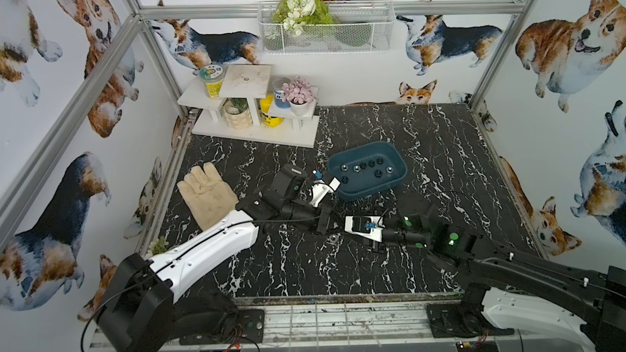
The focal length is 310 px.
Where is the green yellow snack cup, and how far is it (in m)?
(212, 75), 0.995 m
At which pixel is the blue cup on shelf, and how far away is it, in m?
(277, 83), 0.985 m
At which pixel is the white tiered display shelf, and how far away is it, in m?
(246, 110), 1.108 m
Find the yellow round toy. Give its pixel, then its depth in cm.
(266, 103), 106.5 cm
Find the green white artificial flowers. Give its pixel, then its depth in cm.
(304, 5), 78.7 cm
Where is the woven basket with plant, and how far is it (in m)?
(238, 115), 1.105 m
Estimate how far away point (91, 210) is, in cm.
73.5
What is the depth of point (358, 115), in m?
1.223
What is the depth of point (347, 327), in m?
0.755
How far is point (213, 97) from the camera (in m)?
1.045
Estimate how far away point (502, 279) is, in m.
0.527
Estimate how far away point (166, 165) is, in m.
1.127
